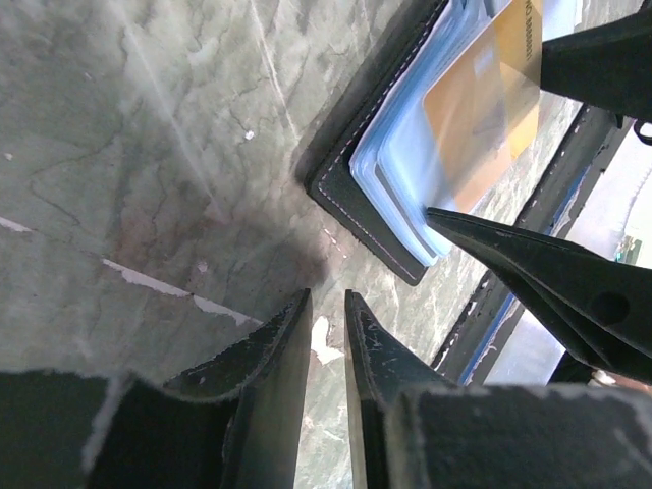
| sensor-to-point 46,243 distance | 3 inches |
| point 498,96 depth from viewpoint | 6 inches |
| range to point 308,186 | 5 inches |
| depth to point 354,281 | 7 inches |
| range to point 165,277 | 4 inches |
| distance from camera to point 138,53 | 3 inches |
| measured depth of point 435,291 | 9 inches |
